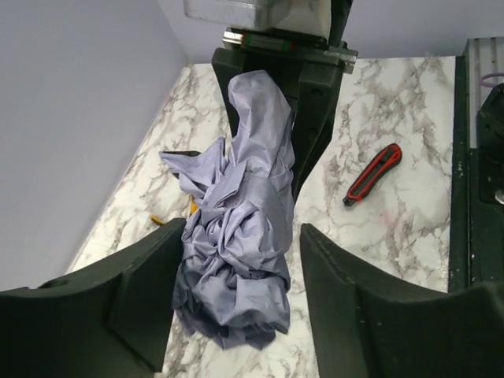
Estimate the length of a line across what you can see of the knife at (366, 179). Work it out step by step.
Real size: about 15.3 cm
Opposite edges: (344, 203), (399, 146)
Size in pixels = sqrt((399 - 344)^2 + (203 - 146)^2) = 79 px
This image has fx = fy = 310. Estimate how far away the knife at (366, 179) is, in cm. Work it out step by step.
Depth = focal length * real size / size in pixels = 310 * 15.3 / 79 = 60.0 cm
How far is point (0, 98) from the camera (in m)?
0.520
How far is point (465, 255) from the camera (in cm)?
47.2
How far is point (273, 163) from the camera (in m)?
0.172
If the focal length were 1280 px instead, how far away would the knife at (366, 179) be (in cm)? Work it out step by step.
Depth = focal length * real size / size in pixels = 1280 * 15.3 / 79 = 247.9 cm
